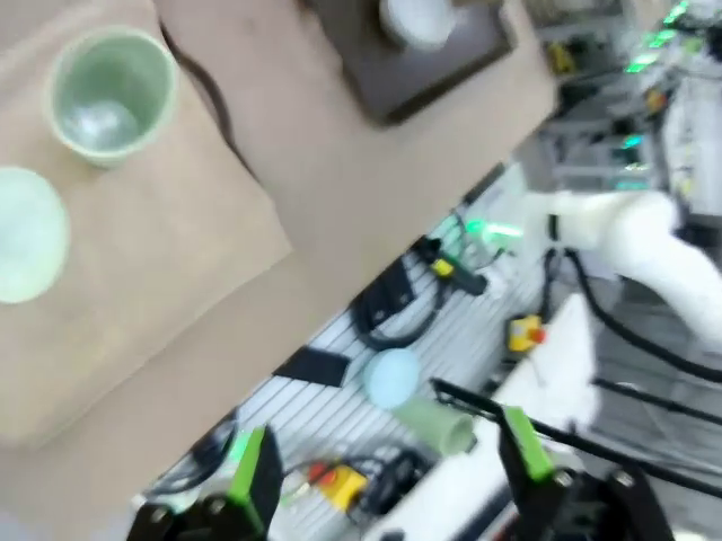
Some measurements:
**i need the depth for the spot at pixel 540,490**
8.6 centimeters

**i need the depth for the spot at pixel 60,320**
33.1 centimeters

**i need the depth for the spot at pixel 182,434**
44.9 centimeters

